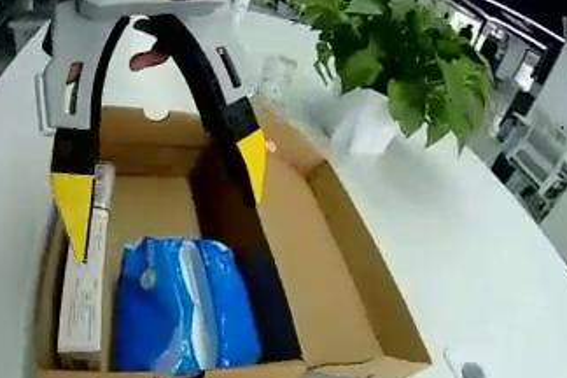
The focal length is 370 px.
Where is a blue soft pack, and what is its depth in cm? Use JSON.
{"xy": [184, 312], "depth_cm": 24.3}
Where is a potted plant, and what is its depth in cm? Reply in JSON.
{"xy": [401, 63], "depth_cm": 48.8}
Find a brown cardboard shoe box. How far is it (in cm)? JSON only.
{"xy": [331, 315], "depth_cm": 30.0}
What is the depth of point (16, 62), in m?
0.600
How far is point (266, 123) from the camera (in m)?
0.425
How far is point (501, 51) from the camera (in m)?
4.289
